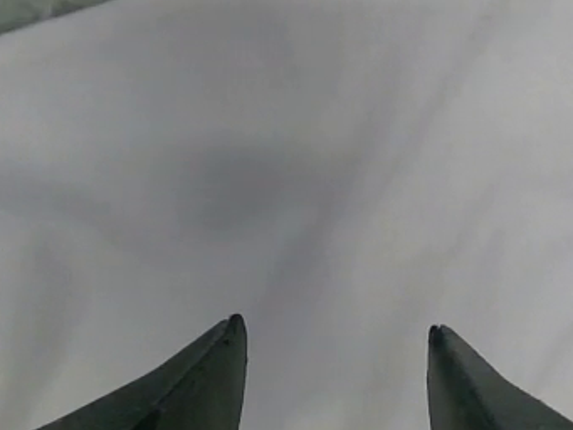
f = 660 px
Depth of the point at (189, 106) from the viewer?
Around 21.5 cm.
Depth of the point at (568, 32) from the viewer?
Around 26.4 cm.
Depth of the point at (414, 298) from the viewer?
Around 26.0 cm.
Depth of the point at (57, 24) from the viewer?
Around 19.8 cm.
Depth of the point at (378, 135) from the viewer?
Around 24.1 cm.
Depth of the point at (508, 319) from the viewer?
Around 28.0 cm.
